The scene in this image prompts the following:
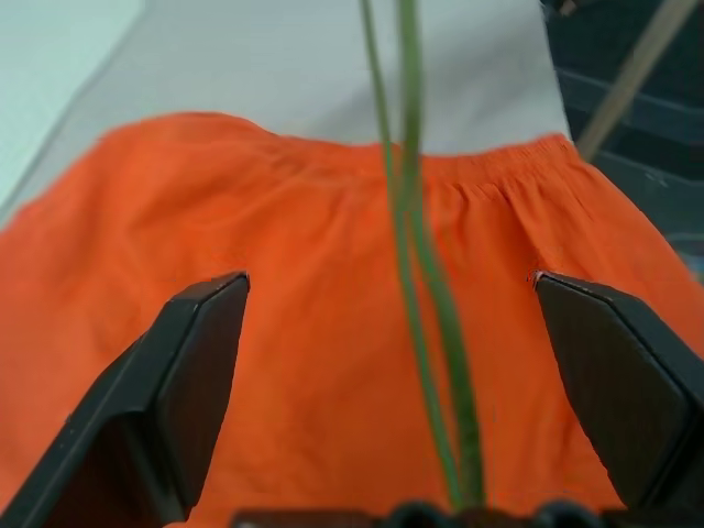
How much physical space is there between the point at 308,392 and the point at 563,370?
134 mm

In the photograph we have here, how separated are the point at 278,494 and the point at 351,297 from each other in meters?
0.10

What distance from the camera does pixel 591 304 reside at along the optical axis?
83mm

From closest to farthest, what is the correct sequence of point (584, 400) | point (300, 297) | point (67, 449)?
1. point (67, 449)
2. point (584, 400)
3. point (300, 297)

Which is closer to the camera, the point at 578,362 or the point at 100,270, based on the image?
the point at 578,362

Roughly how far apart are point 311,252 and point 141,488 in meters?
0.18

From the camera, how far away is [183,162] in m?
0.27

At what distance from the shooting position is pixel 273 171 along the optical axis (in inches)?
10.62

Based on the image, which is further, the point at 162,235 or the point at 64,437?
the point at 162,235

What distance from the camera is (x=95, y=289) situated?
23.8 centimetres

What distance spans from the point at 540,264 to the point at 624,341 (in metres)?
0.17

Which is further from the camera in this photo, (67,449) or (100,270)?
(100,270)

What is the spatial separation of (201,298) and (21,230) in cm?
24.3

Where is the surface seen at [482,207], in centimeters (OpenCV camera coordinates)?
(7.9, -3.5, 26.3)

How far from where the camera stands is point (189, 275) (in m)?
0.24

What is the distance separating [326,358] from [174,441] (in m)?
0.15

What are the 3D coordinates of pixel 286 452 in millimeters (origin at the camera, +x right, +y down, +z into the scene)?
(-28, 83, 192)

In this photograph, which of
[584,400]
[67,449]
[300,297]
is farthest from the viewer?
[300,297]

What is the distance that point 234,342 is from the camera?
0.10 meters

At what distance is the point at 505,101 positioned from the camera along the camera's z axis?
34.0cm

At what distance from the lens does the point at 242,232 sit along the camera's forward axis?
24.7 centimetres

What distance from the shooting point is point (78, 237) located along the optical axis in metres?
0.25

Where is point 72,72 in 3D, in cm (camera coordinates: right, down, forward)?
(-23.5, -16.4, 36.4)
